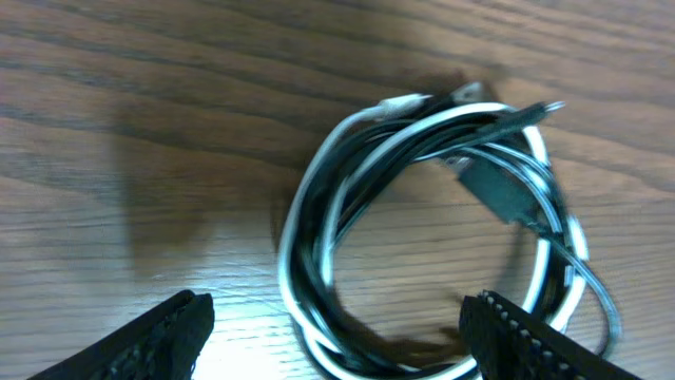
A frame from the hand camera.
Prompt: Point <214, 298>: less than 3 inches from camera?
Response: no

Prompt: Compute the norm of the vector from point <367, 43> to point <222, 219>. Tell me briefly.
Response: Straight-line distance, point <367, 43> to point <222, 219>: 3.4 inches.

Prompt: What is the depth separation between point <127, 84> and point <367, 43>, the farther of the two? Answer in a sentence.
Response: Behind point <127, 84>, at a greater camera distance, sits point <367, 43>, by 0.9 inches.

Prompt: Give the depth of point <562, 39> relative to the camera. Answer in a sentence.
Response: The distance from the camera to point <562, 39> is 6.4 inches.

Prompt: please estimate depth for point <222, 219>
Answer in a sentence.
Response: Looking through the camera, point <222, 219> is about 4.8 inches away.

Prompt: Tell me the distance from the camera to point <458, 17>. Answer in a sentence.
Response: The distance from the camera to point <458, 17> is 5.7 inches.

